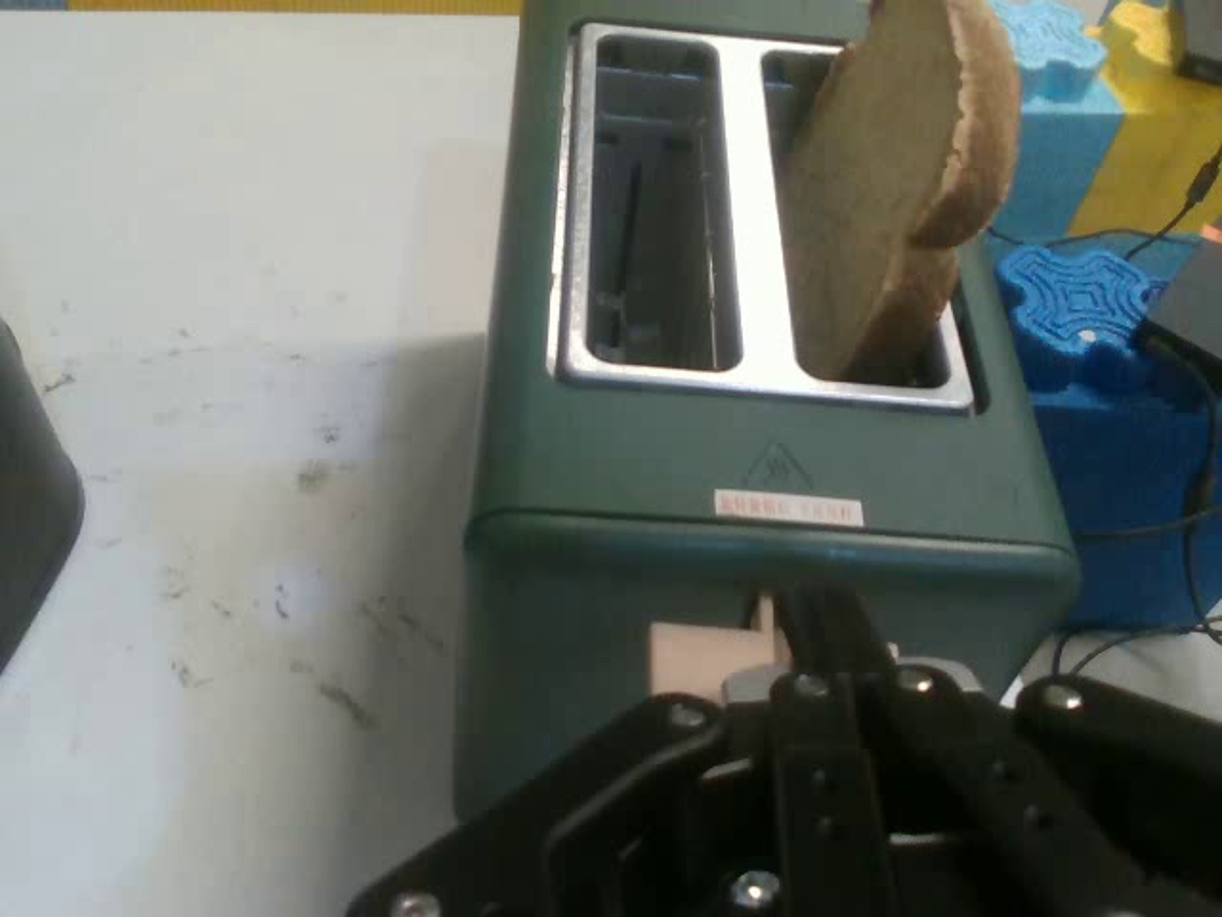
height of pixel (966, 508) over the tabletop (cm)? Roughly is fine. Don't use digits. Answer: Sixteen centimetres
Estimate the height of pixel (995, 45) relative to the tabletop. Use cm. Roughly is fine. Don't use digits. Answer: Twenty-one centimetres
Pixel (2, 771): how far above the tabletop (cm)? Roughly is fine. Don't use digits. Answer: Zero centimetres
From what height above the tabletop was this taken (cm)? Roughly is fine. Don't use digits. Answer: Thirty-three centimetres
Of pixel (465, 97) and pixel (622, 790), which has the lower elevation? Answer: Pixel (465, 97)
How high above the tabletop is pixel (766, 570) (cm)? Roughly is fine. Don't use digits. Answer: Fifteen centimetres
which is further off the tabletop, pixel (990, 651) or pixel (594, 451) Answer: Pixel (594, 451)
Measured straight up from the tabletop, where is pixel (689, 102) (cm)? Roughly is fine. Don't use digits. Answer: Fourteen centimetres
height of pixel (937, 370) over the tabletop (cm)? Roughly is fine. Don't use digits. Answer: Fifteen centimetres
